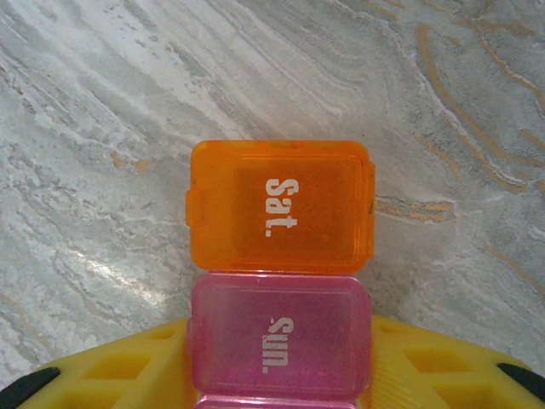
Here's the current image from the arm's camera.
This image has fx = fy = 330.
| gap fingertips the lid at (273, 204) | 0.041 metres |
